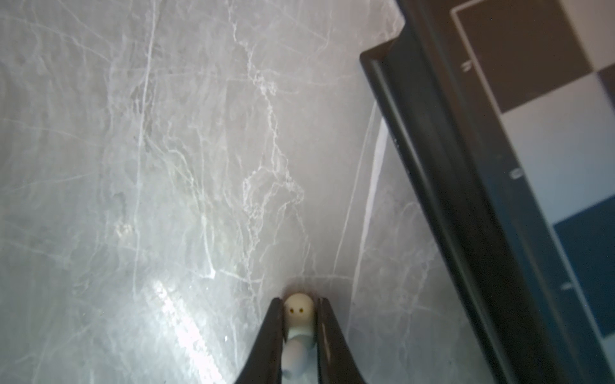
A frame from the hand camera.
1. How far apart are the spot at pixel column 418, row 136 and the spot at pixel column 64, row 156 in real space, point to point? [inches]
They're about 6.5 inches apart.
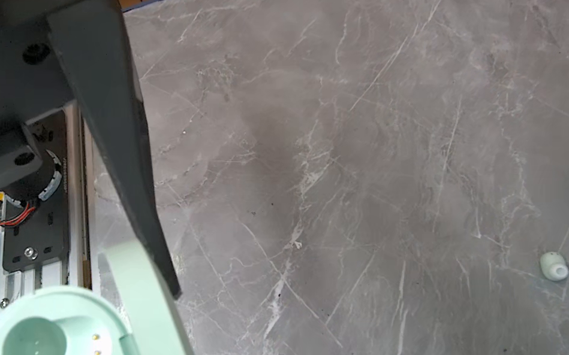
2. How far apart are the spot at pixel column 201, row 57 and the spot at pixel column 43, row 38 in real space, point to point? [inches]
They're about 16.7 inches apart.
